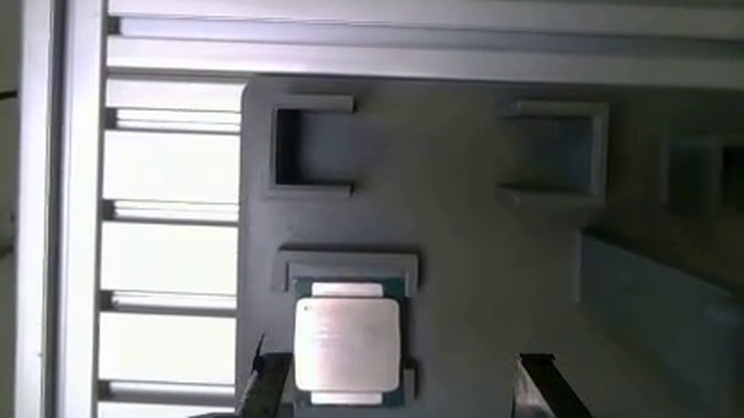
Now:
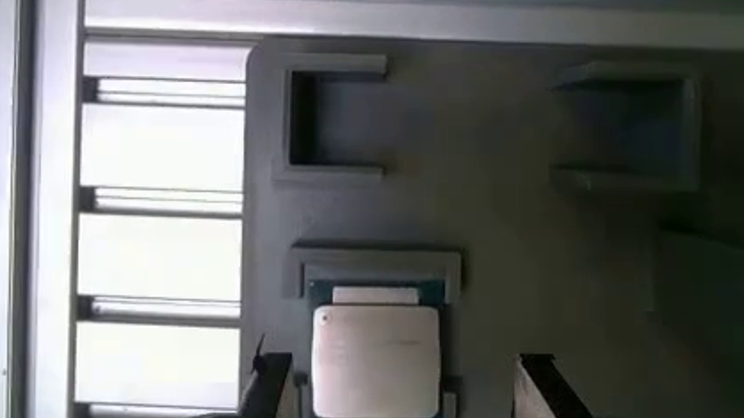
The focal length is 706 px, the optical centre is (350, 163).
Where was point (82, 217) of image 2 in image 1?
[104, 225]
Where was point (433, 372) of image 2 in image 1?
[394, 353]
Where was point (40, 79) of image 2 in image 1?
[69, 109]
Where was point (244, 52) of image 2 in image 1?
[240, 87]
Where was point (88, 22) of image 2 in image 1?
[109, 62]
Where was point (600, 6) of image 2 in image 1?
[536, 48]
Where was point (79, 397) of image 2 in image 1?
[102, 375]
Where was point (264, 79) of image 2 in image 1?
[254, 113]
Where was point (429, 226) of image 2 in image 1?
[393, 233]
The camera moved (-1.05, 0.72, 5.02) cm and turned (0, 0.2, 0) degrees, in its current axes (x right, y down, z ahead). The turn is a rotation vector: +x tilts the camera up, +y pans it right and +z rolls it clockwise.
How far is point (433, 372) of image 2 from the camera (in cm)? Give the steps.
Same point in image 1: (394, 353)
Lens distortion: small
With the camera's turn undone = (394, 353) rotated by (0, -0.2, 0) degrees = (392, 353)
Parallax in x = 392 - 433 = -41 px
Pixels from centre = 392 - 350 = 42 px
Depth = (focal length * move right - pixels from centre * move ahead) / parallax = (706 * (-1.05) - 42 * 5.02) / (-41) = (-741.3 - 210.84) / (-41) = -952.14 / (-41) = 23.2 cm
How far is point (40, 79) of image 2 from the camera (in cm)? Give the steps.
Same point in image 1: (69, 109)
Lens distortion: small
With the camera's turn undone = (69, 109) rotated by (0, -0.2, 0) degrees = (66, 109)
Parallax in y = 109 - 79 = 30 px
Pixels from centre = 109 - 163 = -54 px
Depth = (focal length * move down - pixels from centre * move ahead) / parallax = (706 * 0.72 - (-54) * 5.02) / 30 = (508.32 - (-271.08)) / 30 = 779.4 / 30 = 26.0 cm
